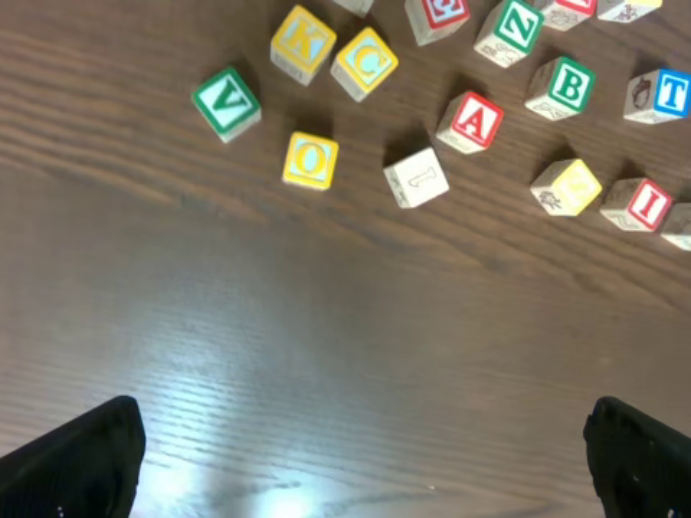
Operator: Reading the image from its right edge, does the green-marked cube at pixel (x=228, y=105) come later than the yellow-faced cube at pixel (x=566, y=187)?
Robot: Yes
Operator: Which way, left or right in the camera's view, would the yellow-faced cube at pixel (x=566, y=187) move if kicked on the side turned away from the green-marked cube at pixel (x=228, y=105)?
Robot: Left
